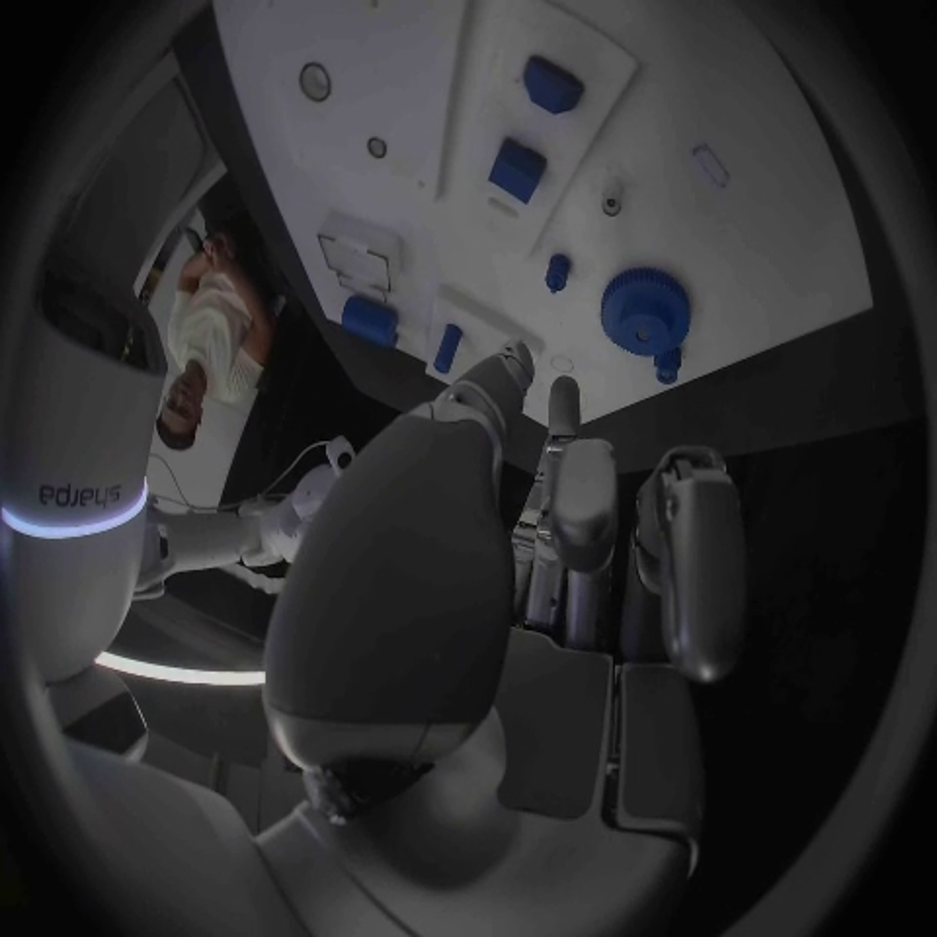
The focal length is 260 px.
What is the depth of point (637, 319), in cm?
13.6
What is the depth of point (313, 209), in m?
0.159
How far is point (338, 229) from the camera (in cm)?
16.3
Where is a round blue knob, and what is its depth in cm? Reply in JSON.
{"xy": [645, 311], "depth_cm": 13.1}
